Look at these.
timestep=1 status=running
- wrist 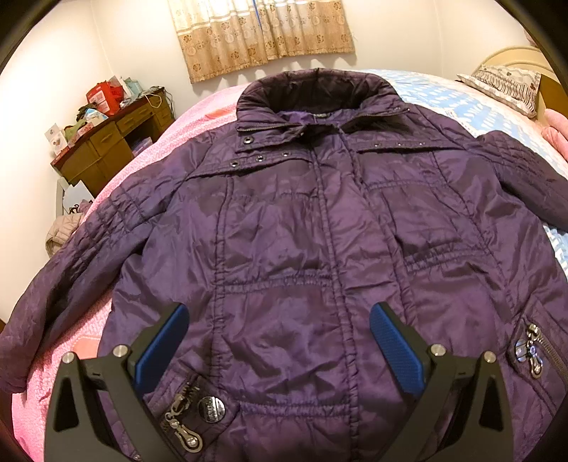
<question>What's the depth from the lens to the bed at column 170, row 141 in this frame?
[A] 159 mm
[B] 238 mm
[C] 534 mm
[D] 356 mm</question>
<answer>D</answer>
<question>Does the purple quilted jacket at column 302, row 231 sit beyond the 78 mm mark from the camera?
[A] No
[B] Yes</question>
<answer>B</answer>
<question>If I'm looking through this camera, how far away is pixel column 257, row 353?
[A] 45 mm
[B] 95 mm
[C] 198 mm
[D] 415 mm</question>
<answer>B</answer>
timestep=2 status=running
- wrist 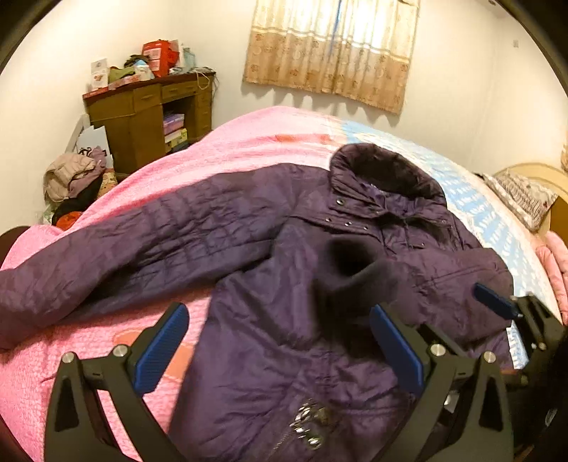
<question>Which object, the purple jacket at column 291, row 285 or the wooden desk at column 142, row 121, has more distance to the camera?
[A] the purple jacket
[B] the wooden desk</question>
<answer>B</answer>
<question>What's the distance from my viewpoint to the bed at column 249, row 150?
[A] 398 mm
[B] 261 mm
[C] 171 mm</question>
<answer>A</answer>
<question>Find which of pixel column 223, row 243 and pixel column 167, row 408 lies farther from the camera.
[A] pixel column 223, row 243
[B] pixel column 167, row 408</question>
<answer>A</answer>
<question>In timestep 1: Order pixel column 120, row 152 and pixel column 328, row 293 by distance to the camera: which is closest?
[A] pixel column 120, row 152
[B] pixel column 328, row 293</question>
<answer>B</answer>
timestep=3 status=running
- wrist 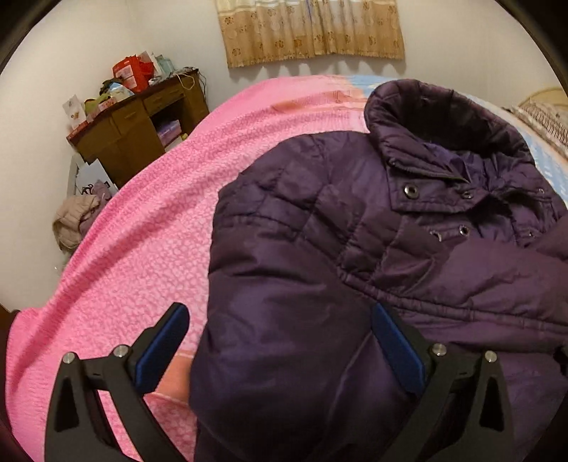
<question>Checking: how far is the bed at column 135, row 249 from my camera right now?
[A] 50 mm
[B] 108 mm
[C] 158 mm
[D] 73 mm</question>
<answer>C</answer>
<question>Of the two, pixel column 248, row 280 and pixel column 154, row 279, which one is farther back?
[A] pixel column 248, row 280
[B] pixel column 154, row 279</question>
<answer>B</answer>
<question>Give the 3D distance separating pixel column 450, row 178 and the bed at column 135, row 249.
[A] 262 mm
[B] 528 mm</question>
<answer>A</answer>
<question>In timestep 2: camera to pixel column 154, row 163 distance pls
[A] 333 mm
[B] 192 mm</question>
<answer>A</answer>
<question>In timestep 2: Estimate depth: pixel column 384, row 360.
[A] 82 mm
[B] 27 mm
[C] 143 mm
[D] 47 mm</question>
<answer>C</answer>
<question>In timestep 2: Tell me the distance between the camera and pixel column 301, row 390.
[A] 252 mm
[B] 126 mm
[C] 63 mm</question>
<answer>B</answer>
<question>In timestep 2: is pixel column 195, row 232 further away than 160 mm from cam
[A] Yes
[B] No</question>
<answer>A</answer>
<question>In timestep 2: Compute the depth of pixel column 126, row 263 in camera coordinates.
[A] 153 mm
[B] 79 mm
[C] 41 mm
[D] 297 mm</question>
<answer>A</answer>
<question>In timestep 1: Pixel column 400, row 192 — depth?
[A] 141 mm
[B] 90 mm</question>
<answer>A</answer>
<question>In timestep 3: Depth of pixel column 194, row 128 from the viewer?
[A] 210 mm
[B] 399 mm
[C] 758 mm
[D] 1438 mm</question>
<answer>D</answer>
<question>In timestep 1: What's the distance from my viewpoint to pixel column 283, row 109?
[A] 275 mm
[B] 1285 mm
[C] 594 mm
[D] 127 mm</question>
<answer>A</answer>
